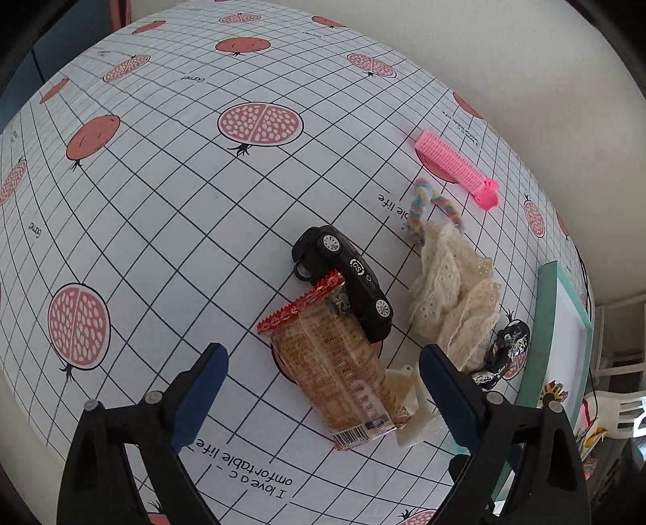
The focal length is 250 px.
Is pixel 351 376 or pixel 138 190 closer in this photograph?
pixel 351 376

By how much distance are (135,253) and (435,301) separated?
189 millimetres

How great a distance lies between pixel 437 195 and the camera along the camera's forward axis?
0.19 meters

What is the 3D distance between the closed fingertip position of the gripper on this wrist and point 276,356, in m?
0.03

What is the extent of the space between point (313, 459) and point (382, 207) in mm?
186

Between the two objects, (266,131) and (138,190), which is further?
(266,131)

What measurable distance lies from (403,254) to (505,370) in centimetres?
12.8

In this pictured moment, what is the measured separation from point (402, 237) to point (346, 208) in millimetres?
49

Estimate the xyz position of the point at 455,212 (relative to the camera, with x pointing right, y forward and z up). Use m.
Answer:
(0.116, 0.188, 0.057)

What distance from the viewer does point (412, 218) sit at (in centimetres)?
16.0

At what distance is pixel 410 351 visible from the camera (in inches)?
6.34

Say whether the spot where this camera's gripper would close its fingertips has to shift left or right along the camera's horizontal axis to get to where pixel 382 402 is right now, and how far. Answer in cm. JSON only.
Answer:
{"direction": "right", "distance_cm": 3.2}

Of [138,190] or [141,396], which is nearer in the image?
[141,396]

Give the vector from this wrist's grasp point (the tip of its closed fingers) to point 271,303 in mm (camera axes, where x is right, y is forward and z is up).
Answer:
(-30, 15, 20)

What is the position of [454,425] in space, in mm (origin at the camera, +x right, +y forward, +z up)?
(47, 67, -53)

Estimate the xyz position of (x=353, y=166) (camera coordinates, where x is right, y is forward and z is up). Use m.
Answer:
(0.026, 0.185, 0.089)

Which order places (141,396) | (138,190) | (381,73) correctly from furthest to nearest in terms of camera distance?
1. (381,73)
2. (138,190)
3. (141,396)

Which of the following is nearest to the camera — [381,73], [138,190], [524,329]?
[138,190]

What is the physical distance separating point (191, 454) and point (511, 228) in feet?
1.23

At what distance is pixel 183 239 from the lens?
0.457ft

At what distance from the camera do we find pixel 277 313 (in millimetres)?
134

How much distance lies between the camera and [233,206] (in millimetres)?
152

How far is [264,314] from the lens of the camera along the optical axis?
0.14 metres

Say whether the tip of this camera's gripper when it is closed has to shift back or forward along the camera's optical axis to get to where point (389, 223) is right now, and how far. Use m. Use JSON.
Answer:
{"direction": "forward", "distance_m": 0.050}

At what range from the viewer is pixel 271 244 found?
15.3 centimetres

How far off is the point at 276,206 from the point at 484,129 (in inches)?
14.30

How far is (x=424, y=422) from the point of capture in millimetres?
106
